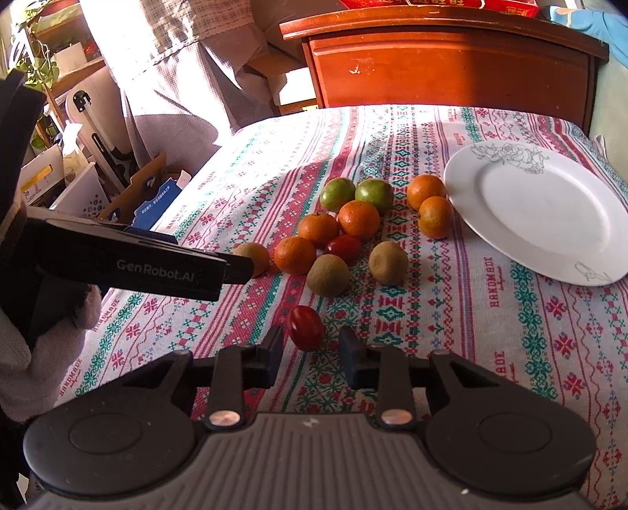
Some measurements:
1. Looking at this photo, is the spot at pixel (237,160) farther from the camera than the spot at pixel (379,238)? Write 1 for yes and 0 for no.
1
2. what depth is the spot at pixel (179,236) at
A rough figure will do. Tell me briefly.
The depth of the spot at pixel (179,236) is 29 cm.
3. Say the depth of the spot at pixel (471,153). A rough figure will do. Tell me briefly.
The spot at pixel (471,153) sits 25 cm from the camera.
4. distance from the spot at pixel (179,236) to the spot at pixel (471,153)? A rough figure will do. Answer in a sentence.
The direct distance between the spot at pixel (179,236) and the spot at pixel (471,153) works out to 32 cm.
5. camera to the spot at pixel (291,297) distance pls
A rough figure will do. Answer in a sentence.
The spot at pixel (291,297) is at a depth of 20 cm.
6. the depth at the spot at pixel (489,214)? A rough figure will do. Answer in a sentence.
The camera depth at the spot at pixel (489,214) is 20 cm.
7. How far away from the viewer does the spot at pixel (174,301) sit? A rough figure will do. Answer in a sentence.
Measured from the camera, the spot at pixel (174,301) is 23 cm away.
